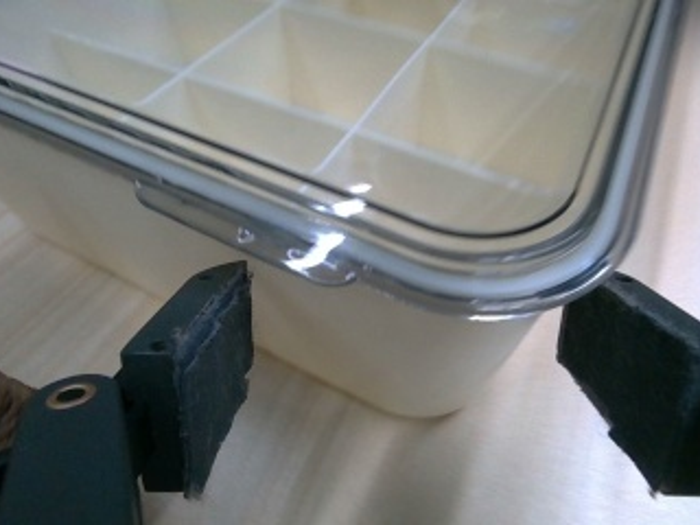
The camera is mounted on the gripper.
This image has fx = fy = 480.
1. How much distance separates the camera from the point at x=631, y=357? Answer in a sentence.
Relative to the camera, the point at x=631, y=357 sits at a depth of 7.7 cm.
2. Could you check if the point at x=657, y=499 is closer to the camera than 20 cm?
Yes
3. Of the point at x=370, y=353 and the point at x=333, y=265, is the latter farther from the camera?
No
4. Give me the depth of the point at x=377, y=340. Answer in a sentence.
The point at x=377, y=340 has a depth from the camera of 9.2 cm.
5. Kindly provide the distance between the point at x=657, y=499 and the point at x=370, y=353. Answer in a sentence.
Measured in 3D, the distance from the point at x=657, y=499 to the point at x=370, y=353 is 9.4 cm.
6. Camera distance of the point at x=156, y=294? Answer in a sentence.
The z-distance from the camera to the point at x=156, y=294 is 16.2 cm.
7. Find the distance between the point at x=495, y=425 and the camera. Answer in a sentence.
The point at x=495, y=425 is at a depth of 13.6 cm.
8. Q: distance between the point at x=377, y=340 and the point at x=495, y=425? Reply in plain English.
Straight-line distance, the point at x=377, y=340 to the point at x=495, y=425: 6.6 cm.
